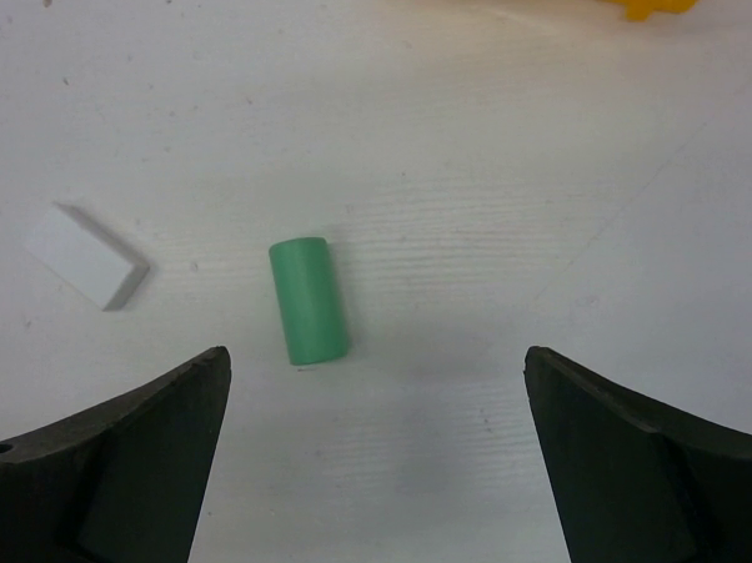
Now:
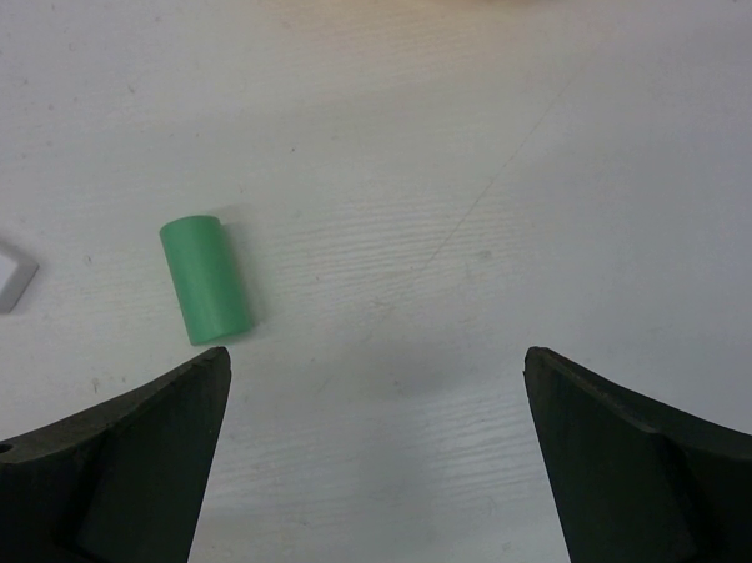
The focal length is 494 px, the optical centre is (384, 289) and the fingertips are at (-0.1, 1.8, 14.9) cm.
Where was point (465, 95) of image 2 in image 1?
[589, 130]
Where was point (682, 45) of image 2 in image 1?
out of view
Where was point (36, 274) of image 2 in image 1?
[146, 275]
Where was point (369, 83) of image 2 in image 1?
[487, 110]
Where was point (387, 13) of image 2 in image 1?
[514, 37]
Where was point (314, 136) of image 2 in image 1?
[425, 162]
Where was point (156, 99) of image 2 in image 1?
[273, 112]
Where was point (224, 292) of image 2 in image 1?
[327, 316]
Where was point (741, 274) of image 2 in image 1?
out of view
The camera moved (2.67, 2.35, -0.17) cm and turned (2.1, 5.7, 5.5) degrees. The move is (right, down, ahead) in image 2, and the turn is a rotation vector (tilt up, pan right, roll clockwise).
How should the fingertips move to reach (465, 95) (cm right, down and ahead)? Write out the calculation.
Same point in image 1: (589, 130)
Lens distortion: small
Corrected for the turn = (589, 130) rotated by (-2.1, -5.7, -5.5) degrees = (517, 139)
Disparity in x = 517 - 465 = 52 px
Pixels from centre = 517 - 384 = 133 px
Depth = (focal length · move right - pixels from centre · move ahead) / disparity = (494 · 2.67 - 133 · (-0.17)) / 52 = (1318.98 - (-22.61)) / 52 = 1341.59 / 52 = 25.8 cm
Right of the camera ≈ 4.2 cm
Down from the camera ≈ -10.3 cm
From the fingertips = (right, down, depth) - fingertips = (4.2, -10.3, 25.8) - (-0.1, 1.8, 14.9) = (4.3, -12.1, 10.9) cm
Would the fingertips close on that exact spot? no
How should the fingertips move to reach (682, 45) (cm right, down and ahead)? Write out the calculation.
Same point in image 1: out of view, so can't triangulate
Estimated depth ≈ 25.7 cm
Right of the camera ≈ 15.8 cm
Down from the camera ≈ -13.0 cm
From the fingertips = (right, down, depth) - fingertips = (15.8, -13.0, 25.7) - (-0.1, 1.8, 14.9) = (15.9, -14.8, 10.8) cm
Would the fingertips close on that exact spot? no
